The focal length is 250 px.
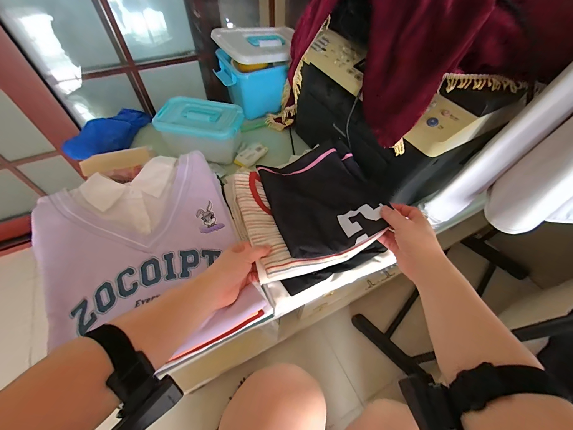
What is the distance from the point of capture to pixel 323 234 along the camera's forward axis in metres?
0.426

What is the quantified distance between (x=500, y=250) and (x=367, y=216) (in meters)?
0.896

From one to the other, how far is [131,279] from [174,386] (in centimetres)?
16.2

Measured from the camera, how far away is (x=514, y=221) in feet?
1.272

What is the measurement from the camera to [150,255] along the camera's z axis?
38.8cm

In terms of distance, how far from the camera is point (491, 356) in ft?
0.700

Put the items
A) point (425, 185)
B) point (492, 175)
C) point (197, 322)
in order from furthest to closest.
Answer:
point (425, 185)
point (492, 175)
point (197, 322)

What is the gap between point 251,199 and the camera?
479mm

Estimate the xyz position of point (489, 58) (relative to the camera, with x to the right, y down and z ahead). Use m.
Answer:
(0.284, -0.219, 0.346)

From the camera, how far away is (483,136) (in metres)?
0.419

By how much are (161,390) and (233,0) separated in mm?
980

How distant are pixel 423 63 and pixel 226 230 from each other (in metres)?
0.401

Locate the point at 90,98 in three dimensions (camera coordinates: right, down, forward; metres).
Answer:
(-0.674, -0.403, 0.851)

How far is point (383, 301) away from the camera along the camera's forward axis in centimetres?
82.5

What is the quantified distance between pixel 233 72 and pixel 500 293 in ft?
4.058

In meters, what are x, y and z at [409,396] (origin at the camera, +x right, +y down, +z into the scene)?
(0.128, 0.190, 0.259)

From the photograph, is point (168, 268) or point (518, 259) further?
point (518, 259)

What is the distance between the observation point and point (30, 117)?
2.346 ft

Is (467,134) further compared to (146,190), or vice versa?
(146,190)

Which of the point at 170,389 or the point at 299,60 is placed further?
the point at 299,60

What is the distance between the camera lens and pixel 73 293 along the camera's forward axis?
1.165 ft

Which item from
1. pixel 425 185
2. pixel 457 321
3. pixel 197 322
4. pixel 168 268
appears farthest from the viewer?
pixel 425 185

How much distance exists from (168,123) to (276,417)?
0.616 metres
